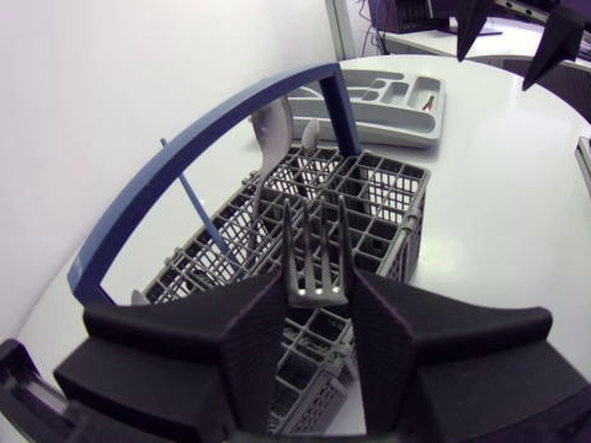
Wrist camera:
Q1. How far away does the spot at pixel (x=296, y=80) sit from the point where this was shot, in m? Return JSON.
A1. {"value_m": 0.147}

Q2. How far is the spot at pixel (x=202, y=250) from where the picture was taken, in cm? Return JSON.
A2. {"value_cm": 20.4}

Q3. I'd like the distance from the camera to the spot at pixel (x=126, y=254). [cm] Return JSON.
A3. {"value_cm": 42.5}

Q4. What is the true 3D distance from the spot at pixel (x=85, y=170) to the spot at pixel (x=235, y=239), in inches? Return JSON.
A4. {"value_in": 20.6}

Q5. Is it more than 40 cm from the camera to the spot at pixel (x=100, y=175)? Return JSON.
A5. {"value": true}

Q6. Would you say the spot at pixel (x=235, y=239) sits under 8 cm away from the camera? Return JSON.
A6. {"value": false}

